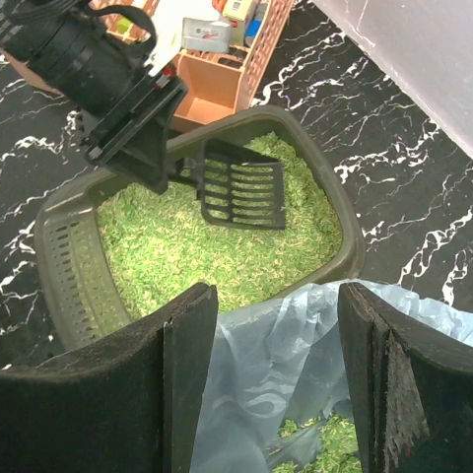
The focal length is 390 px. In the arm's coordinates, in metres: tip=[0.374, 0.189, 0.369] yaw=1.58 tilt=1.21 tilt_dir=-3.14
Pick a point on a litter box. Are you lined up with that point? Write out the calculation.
Litter box: at (82, 296)
Spot straight below the gripper: (265, 313)
Gap right in the picture ≈ -0.199 m
Gap up in the picture ≈ 0.047 m
Picture right, in the arm's axes = (cos(yaw), sin(yaw)) = (cos(1.58), sin(1.58)) = (-0.009, 1.000)
Picture up, in the arm's axes = (-sin(yaw), cos(yaw)) = (-1.000, -0.009)
Move = gap right × picture right + gap up × picture up = -0.199 × (-0.009, 1.000) + 0.047 × (-1.000, -0.009) = (-0.045, -0.199) m
Goal = tip + move = (0.374, 0.189) + (-0.045, -0.199) = (0.329, -0.010) m
Length of the move = √((-0.045)² + (-0.199)²) = 0.204 m
Lined up (within 0.02 m)? 0.204 ≥ 0.02, so no
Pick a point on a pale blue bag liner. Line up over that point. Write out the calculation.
Pale blue bag liner: at (277, 362)
Spot straight below the gripper: (265, 313)
Gap right in the picture ≈ 0.008 m
Gap up in the picture ≈ -0.026 m
Picture right, in the arm's axes = (cos(yaw), sin(yaw)) = (cos(1.58), sin(1.58)) = (-0.009, 1.000)
Picture up, in the arm's axes = (-sin(yaw), cos(yaw)) = (-1.000, -0.009)
Move = gap right × picture right + gap up × picture up = 0.008 × (-0.009, 1.000) + (-0.026) × (-1.000, -0.009) = (0.026, 0.008) m
Goal = tip + move = (0.374, 0.189) + (0.026, 0.008) = (0.400, 0.197) m
Length of the move = √(0.026² + 0.008²) = 0.027 m
Lined up before moving (within 0.02 m)? 0.027 ≥ 0.02, so no
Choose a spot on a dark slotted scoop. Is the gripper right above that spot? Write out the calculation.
Dark slotted scoop: at (237, 179)
Spot straight below the gripper: (265, 313)
Gap right in the picture ≈ -0.033 m
Gap up in the picture ≈ 0.183 m
Picture right, in the arm's axes = (cos(yaw), sin(yaw)) = (cos(1.58), sin(1.58)) = (-0.009, 1.000)
Picture up, in the arm's axes = (-sin(yaw), cos(yaw)) = (-1.000, -0.009)
Move = gap right × picture right + gap up × picture up = -0.033 × (-0.009, 1.000) + 0.183 × (-1.000, -0.009) = (-0.183, -0.035) m
Goal = tip + move = (0.374, 0.189) + (-0.183, -0.035) = (0.191, 0.154) m
Length of the move = √((-0.183)² + (-0.035)²) = 0.186 m
Lined up (within 0.02 m)? 0.186 ≥ 0.02, so no
